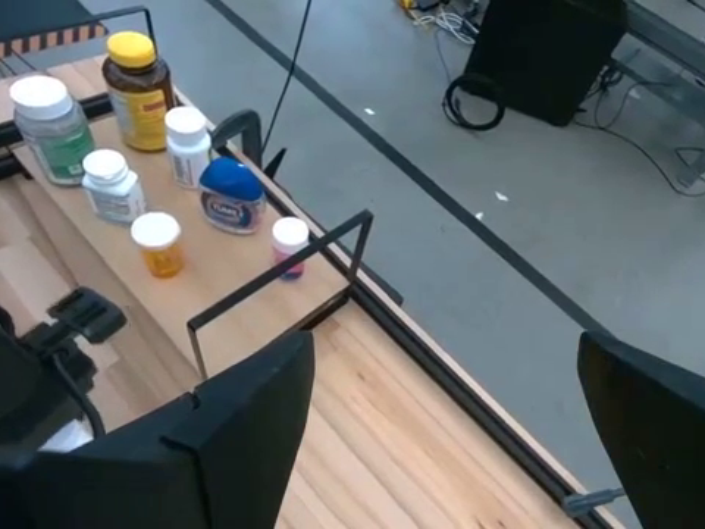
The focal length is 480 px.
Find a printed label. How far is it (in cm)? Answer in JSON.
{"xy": [138, 108], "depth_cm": 57.2}
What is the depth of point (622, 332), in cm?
182.7
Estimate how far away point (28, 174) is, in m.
0.62
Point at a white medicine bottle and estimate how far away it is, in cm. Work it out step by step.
Pixel: (187, 132)
Edges: (186, 106), (191, 186)
Size in pixels = √((191 - 186)² + (186 - 106)²) = 80 px
Actual size ≈ 9.9 cm
Depth = focal length × actual size / size in pixels = 480 × 9.9 / 80 = 59.4 cm
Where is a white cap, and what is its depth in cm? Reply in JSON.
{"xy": [40, 96], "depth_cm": 49.8}
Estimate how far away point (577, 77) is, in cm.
222.8
